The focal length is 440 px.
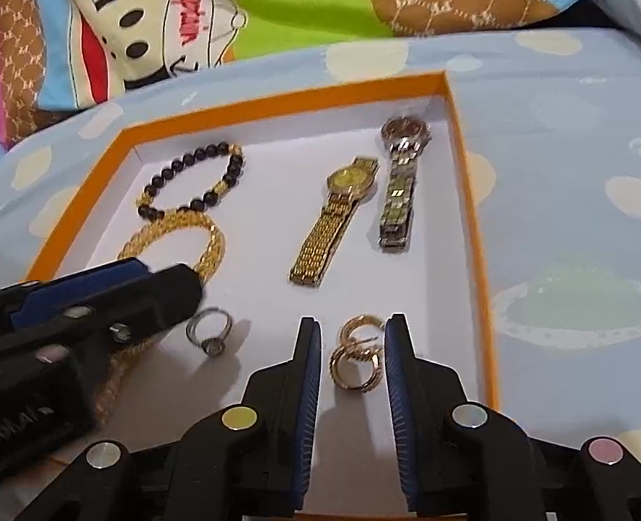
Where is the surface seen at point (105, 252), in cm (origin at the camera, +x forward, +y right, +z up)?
(23.4, -12.2, 0.3)

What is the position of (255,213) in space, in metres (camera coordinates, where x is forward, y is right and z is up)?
(0.221, -0.033, 0.023)

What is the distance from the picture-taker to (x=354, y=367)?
155 millimetres

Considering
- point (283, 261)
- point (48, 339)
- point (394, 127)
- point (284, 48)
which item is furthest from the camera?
point (284, 48)

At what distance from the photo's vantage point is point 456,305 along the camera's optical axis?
0.159m

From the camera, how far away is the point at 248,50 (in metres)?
0.380

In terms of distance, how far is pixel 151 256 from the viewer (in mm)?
221

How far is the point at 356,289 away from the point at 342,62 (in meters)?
0.196

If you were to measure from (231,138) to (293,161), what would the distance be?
4.9 centimetres

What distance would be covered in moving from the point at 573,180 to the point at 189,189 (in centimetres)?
20.5

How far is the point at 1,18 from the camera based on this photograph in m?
0.437

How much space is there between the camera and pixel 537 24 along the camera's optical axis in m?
0.295

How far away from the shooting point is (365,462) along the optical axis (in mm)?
132

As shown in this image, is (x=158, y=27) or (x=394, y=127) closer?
(x=394, y=127)

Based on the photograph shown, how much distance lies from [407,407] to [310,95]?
19.4 cm

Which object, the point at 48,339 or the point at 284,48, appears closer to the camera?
the point at 48,339

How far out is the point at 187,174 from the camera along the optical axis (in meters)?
0.262

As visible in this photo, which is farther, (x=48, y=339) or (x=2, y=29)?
(x=2, y=29)

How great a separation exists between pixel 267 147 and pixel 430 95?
99 millimetres

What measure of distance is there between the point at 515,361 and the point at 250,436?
0.099 meters

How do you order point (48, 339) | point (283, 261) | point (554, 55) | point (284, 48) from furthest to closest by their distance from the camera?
point (284, 48) > point (554, 55) > point (283, 261) > point (48, 339)

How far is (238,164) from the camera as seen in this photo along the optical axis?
0.805ft

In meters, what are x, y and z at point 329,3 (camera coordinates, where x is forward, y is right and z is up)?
(0.348, 0.005, 0.226)
